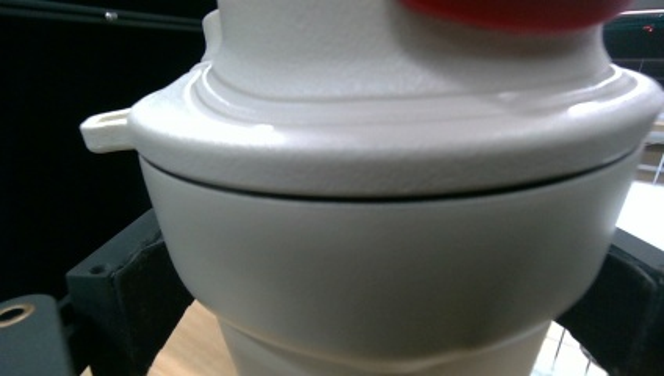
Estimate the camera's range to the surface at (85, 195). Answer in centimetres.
About 95.3 centimetres from the camera.
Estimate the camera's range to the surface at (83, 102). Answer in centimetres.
About 92.4 centimetres from the camera.
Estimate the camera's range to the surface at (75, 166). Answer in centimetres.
About 92.7 centimetres from the camera.
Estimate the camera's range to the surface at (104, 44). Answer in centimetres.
About 93.7 centimetres from the camera.
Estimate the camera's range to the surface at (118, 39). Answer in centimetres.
About 96.6 centimetres from the camera.
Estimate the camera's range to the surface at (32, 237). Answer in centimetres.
About 85.6 centimetres from the camera.
